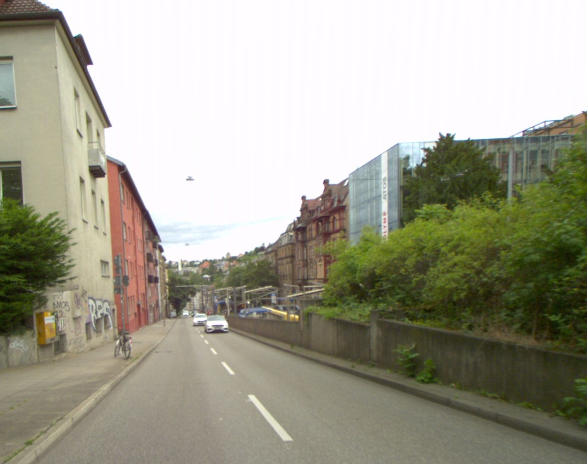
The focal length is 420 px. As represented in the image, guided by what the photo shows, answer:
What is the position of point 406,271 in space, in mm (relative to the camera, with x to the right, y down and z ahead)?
(2663, 1070, 11663)

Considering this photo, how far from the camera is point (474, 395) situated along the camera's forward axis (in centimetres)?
715

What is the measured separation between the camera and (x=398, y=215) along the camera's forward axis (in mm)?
52600

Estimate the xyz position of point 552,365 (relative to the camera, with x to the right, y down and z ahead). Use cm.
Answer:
(313, 174, 599)

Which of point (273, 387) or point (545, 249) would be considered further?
point (273, 387)

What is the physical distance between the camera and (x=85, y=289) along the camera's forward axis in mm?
15942

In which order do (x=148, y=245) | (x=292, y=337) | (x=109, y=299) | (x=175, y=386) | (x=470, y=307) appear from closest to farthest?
(x=470, y=307), (x=175, y=386), (x=292, y=337), (x=109, y=299), (x=148, y=245)

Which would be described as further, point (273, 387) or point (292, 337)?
point (292, 337)

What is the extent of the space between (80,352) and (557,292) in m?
14.3

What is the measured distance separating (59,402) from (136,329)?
89.8 feet

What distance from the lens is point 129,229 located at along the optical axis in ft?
108

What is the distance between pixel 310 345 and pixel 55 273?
9261 millimetres

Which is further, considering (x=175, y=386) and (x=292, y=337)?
(x=292, y=337)

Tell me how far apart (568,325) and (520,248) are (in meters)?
1.72

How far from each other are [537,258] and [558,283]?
0.47 meters

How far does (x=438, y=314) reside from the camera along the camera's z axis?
10.3 metres

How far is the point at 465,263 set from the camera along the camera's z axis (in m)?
8.37

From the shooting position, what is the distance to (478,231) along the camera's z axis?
9.05m

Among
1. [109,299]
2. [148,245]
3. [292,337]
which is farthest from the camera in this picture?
[148,245]

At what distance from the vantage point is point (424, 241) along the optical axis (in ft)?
32.9

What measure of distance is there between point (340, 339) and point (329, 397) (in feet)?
14.9

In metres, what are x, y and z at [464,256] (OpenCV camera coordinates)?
(3.06, 0.56, 9.08)

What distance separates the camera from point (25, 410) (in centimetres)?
581
